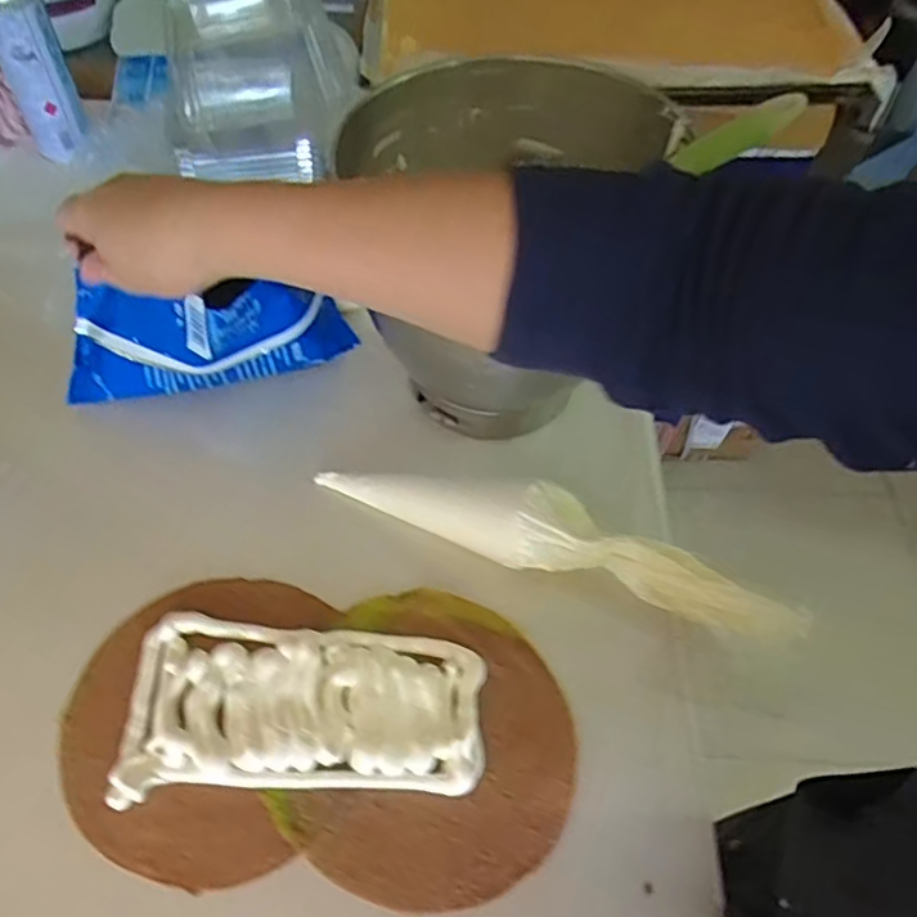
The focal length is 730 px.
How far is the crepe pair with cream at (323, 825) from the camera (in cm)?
48.8
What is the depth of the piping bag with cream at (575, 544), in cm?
53.6
